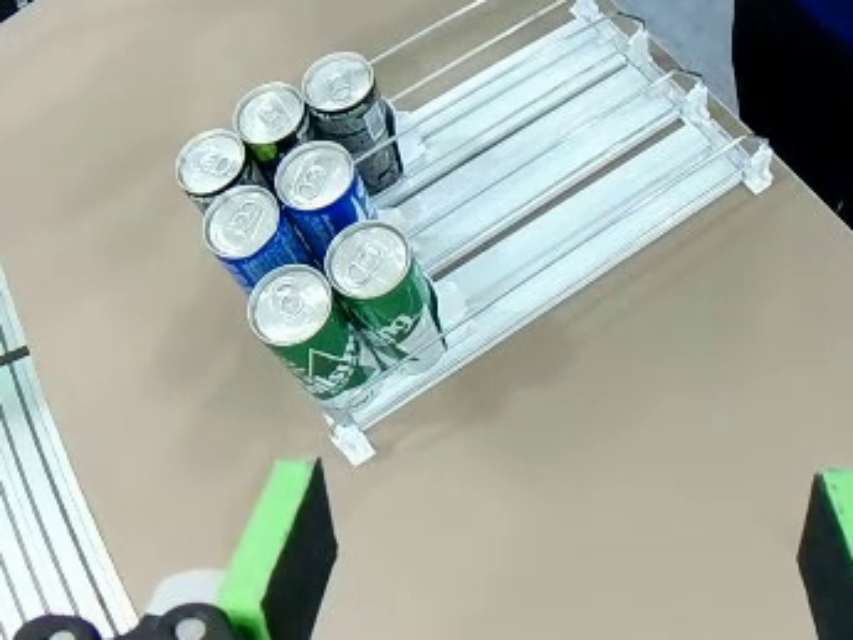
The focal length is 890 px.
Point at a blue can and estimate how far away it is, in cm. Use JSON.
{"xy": [320, 186], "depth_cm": 53.7}
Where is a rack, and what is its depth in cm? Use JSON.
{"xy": [562, 144], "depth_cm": 70.2}
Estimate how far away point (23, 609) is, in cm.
67.1
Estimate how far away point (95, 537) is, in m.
0.701
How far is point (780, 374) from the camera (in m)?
0.602
